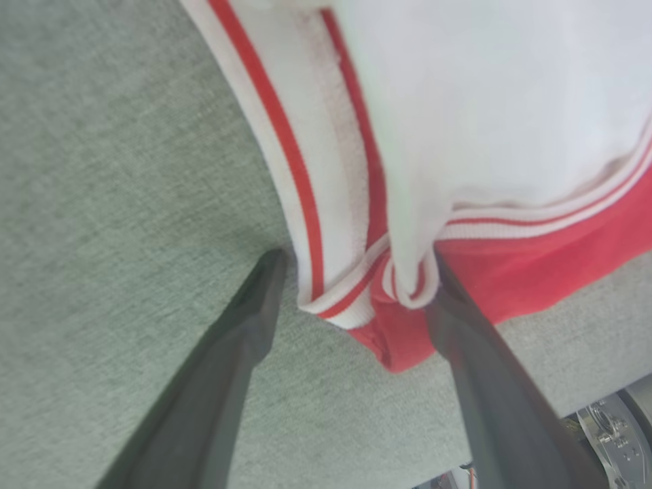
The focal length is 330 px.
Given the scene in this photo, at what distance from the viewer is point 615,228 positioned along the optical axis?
9.5 cm

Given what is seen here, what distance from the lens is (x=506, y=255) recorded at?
9.3 cm

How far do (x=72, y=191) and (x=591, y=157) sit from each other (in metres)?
0.130

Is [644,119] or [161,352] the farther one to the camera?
[161,352]

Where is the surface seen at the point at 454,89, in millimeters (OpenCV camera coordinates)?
(28, -35, 70)

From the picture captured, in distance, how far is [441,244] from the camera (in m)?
0.090

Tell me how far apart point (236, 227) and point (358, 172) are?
0.111 feet

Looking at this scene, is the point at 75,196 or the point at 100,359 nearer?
the point at 75,196

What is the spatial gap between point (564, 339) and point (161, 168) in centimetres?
15.3

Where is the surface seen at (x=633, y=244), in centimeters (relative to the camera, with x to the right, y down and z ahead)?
(10.5, 0.0, 9.9)

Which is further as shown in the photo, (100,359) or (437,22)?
(100,359)

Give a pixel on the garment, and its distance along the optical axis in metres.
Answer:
(314,203), 0.082 metres

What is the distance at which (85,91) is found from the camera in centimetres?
7.2

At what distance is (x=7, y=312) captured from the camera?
102 millimetres

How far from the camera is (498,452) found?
5.5 cm

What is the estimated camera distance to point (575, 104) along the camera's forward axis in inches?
2.83

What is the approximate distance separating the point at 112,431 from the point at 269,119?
0.429 feet

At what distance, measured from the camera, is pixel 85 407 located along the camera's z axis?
12.3 centimetres
